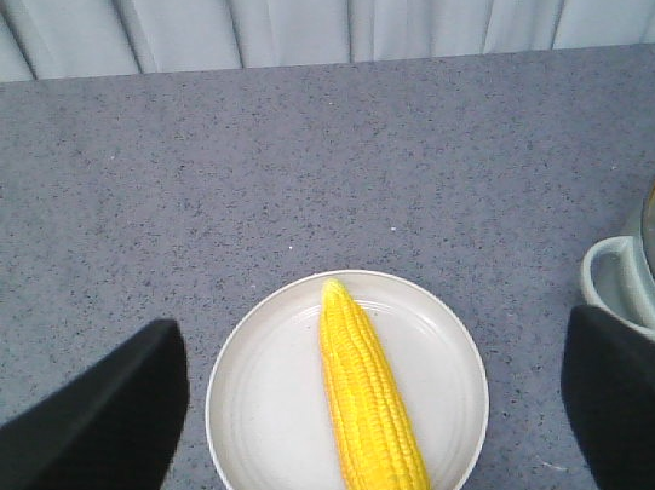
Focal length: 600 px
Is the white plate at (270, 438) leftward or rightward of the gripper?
left
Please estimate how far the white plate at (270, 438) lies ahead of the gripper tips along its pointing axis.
0.227 m
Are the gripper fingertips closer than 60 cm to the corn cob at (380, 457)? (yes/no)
yes
